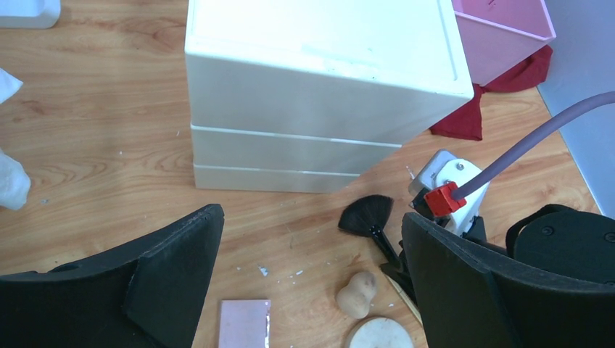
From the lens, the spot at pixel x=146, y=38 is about 39.5 cm away.
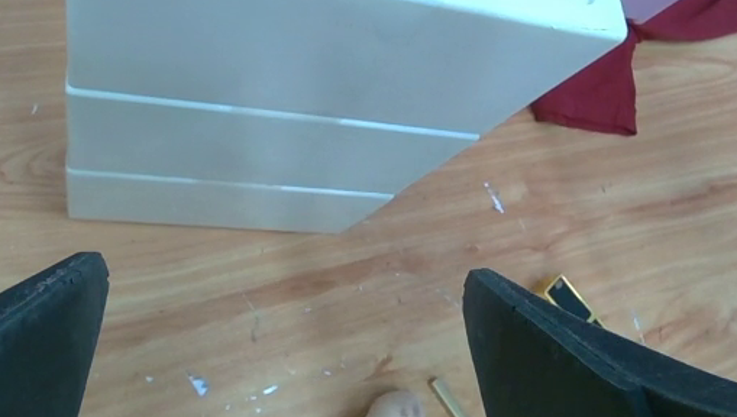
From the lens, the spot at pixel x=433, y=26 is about 19.1 cm away.
